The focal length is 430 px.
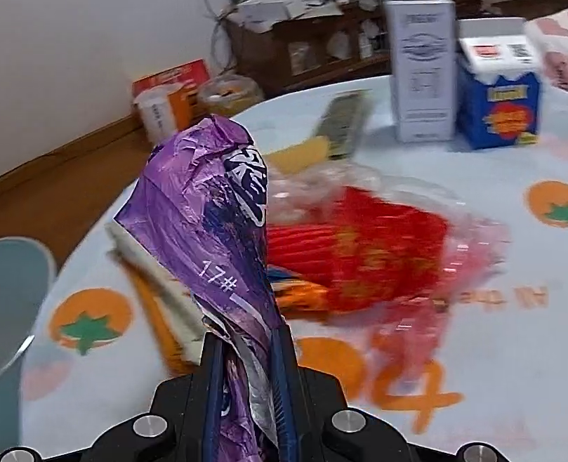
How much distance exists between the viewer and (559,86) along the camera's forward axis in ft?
2.388

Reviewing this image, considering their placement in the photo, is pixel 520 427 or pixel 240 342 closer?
pixel 240 342

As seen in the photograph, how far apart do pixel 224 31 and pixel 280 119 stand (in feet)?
5.975

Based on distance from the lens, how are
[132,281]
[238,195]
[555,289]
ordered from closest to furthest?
[238,195] < [555,289] < [132,281]

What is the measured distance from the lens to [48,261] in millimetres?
344

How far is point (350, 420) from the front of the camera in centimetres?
7.7

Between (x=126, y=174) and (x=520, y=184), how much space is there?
163.5cm

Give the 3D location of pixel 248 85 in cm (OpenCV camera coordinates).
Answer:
(-14.0, -60.0, 171.4)

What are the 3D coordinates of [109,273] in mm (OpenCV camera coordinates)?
(-126, 31, 296)

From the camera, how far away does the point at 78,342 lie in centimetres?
24.8

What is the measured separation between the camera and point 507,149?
0.351m

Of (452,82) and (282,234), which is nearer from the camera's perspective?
(282,234)

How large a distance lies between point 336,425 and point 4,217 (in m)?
1.987

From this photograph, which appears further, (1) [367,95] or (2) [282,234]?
(1) [367,95]

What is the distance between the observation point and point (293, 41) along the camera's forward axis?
5.692 feet

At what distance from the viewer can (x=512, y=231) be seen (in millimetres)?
276

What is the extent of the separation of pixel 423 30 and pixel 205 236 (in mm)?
289

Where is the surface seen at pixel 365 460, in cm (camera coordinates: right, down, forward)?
(1.5, 3.9, 6.6)

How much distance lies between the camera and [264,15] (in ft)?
5.462

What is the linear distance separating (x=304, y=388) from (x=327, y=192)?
20.5cm

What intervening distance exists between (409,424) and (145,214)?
155 mm

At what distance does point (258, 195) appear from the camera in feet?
0.455

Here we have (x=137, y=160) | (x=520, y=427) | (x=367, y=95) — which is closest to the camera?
(x=520, y=427)
